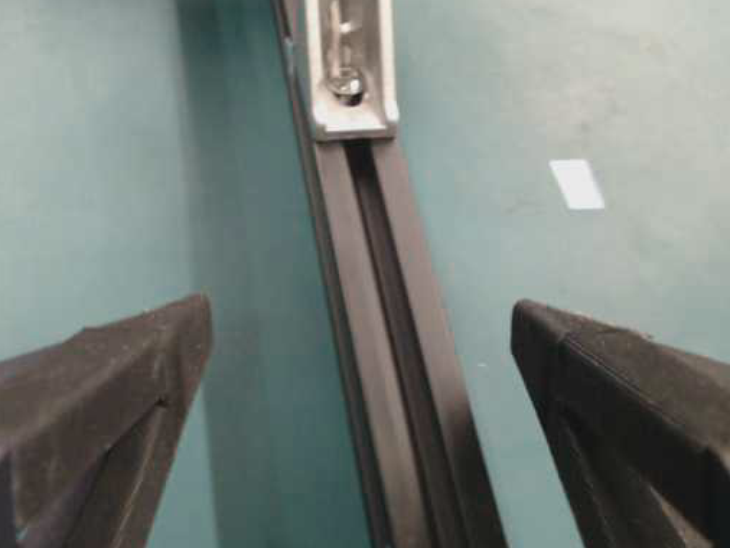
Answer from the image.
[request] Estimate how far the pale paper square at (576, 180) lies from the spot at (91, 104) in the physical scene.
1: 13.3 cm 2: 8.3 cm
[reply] 1
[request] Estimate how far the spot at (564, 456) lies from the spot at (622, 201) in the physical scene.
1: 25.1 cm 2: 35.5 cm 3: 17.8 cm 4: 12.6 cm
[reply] 4
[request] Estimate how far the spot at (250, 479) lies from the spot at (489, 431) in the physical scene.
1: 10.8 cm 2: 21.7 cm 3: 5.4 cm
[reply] 3
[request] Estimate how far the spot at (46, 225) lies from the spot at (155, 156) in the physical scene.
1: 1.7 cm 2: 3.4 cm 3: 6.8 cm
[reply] 2
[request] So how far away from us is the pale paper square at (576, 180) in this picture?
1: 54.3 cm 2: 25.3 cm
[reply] 2
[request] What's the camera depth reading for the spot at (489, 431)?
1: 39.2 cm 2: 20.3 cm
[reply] 2
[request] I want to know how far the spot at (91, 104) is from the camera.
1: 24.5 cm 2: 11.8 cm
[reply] 1
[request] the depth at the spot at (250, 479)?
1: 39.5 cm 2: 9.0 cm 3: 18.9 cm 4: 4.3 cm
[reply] 3
